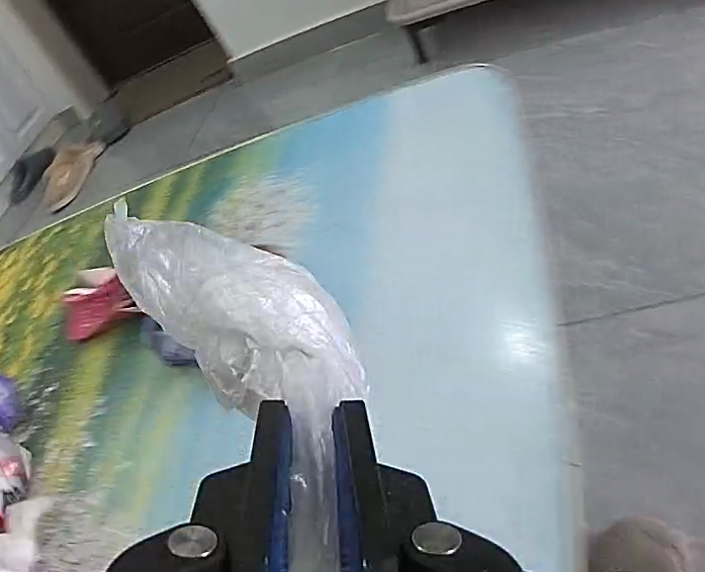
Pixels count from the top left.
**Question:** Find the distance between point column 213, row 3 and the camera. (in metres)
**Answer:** roughly 1.71 metres

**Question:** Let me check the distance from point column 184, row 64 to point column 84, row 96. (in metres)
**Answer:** roughly 0.55 metres

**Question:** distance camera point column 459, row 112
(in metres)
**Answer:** roughly 0.39 metres

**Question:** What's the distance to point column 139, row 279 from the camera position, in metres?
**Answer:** roughly 0.14 metres

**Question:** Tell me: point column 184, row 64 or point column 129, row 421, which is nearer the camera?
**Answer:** point column 129, row 421

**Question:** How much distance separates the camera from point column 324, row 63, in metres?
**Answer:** roughly 1.74 metres

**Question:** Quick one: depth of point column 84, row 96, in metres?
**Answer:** roughly 2.53 metres

